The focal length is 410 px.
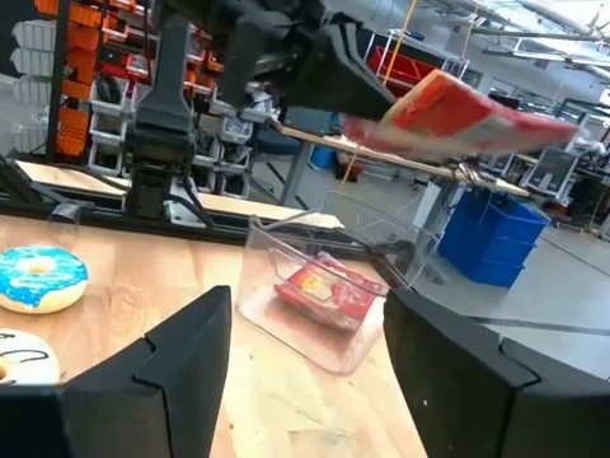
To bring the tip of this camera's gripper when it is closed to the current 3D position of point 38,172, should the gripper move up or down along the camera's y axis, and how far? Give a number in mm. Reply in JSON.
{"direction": "up", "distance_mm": 106}

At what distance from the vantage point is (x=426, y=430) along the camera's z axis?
85mm

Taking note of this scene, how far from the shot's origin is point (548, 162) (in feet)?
16.93

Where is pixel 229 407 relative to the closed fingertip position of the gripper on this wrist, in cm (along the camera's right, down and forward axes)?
(-6.2, 12.7, 21.5)

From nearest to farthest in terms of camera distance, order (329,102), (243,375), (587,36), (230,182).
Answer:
(329,102) → (243,375) → (230,182) → (587,36)

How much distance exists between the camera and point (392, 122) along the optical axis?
0.29m

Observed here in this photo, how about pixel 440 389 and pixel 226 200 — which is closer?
pixel 440 389

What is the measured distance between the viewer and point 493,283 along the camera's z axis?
3.47 m

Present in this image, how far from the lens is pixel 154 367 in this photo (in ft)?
0.20

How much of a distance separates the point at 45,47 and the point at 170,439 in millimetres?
2742

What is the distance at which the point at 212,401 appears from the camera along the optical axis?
0.08 m

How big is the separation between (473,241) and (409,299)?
11.741 ft

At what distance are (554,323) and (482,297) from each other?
502 mm

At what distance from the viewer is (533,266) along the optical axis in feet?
13.62

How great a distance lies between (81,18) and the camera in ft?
6.37

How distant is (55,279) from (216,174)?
1.98 metres

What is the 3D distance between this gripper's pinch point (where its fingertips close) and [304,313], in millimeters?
346

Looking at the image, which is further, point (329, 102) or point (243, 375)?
point (243, 375)

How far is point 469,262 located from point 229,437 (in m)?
3.43

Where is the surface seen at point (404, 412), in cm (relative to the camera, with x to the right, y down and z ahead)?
(9.2, 17.2, 38.9)

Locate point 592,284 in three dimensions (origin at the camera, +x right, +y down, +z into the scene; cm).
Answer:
(274.6, 53.2, 413.6)

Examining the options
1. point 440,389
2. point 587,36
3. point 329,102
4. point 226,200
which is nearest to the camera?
point 440,389

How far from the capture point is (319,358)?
0.42m

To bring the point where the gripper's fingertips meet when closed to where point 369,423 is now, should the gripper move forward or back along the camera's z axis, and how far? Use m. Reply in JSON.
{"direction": "forward", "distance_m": 0.253}

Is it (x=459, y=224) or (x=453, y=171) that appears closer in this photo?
(x=453, y=171)

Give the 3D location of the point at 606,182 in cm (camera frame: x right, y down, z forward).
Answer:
(371.5, -57.3, 535.6)

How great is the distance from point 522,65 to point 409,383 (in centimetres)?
632.6
